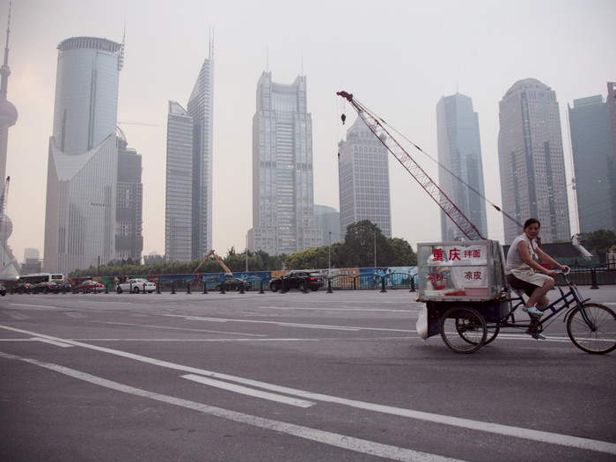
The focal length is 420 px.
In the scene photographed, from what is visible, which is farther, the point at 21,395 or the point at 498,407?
the point at 21,395

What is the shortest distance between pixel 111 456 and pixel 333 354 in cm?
379

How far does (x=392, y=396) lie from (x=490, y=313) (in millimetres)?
2803

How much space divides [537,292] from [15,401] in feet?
20.7

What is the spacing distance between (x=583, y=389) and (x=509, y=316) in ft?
6.98

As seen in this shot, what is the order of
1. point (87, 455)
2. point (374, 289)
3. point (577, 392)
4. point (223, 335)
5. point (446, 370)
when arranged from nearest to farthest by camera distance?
point (87, 455), point (577, 392), point (446, 370), point (223, 335), point (374, 289)

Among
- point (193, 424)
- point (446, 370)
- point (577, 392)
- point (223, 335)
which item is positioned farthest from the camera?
point (223, 335)

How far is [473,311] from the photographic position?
6042 mm

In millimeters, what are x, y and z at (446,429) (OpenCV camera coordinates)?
(1027, 1474, 3110)

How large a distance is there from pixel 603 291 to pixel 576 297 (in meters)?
14.2

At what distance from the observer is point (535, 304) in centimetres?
586

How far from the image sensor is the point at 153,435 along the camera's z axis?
10.4 ft

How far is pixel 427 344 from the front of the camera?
22.5 ft

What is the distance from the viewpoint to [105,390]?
4.44m

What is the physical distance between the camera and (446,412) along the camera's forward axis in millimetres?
3507

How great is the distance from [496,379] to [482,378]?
141 mm

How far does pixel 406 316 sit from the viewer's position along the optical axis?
11000mm

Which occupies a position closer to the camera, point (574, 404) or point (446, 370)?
point (574, 404)

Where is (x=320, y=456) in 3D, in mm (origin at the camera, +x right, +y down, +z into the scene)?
(83, 1464, 2721)

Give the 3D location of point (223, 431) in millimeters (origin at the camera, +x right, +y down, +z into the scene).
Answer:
(-641, 1531, 3191)

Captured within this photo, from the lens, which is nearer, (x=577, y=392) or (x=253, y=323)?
(x=577, y=392)

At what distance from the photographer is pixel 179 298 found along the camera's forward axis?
25.7m

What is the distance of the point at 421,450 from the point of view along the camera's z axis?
9.02 feet
